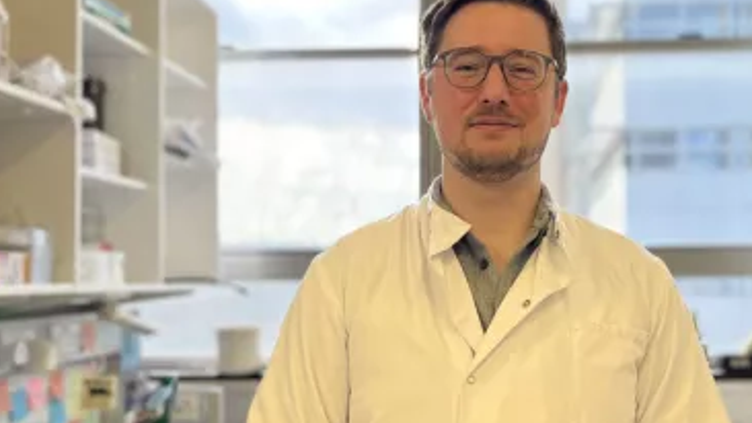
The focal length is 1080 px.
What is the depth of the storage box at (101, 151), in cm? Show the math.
Edge pixels: (99, 129), (99, 173)
Real size ≈ 10.0 cm
Apparent size = 173 − 129 = 44 px
Depth = focal length × real size / apparent size = 1080 × 10.0 / 44 = 245.5 cm
